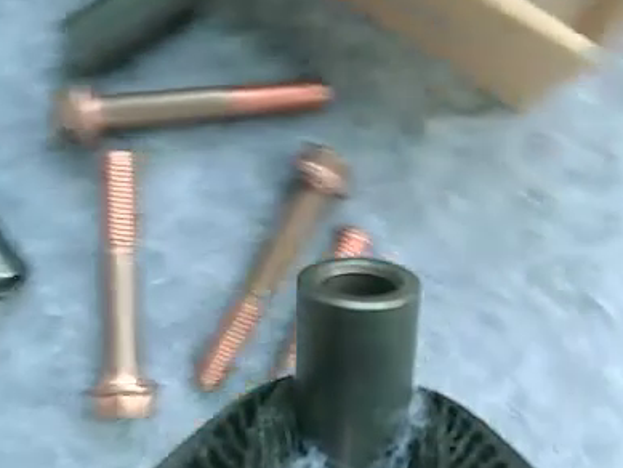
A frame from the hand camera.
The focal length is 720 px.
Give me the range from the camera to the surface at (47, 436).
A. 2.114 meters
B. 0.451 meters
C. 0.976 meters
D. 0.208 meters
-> D
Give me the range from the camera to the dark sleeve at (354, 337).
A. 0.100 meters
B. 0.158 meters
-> A
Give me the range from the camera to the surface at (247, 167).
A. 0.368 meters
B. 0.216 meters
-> B
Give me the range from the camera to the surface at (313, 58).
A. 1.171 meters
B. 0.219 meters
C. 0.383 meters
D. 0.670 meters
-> B
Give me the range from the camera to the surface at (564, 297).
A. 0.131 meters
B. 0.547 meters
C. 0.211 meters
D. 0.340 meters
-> C
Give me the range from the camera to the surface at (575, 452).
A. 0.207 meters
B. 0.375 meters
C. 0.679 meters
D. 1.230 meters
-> A
